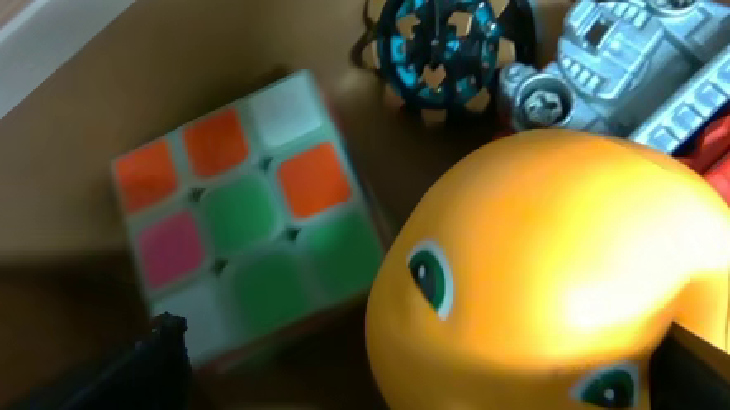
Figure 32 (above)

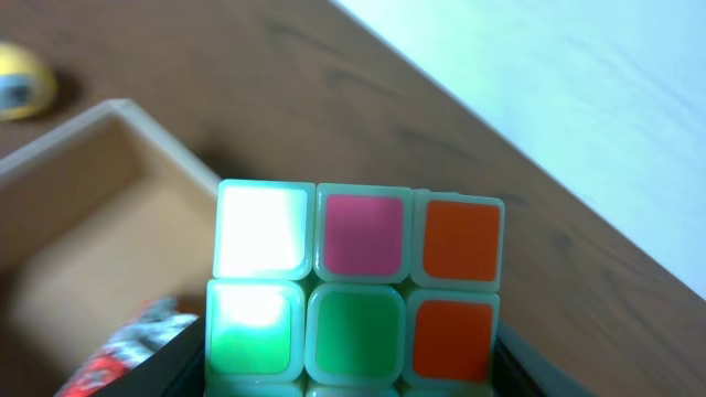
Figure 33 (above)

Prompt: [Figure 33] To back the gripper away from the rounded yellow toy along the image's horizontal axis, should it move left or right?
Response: Right

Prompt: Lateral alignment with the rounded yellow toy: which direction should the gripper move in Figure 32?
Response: Right

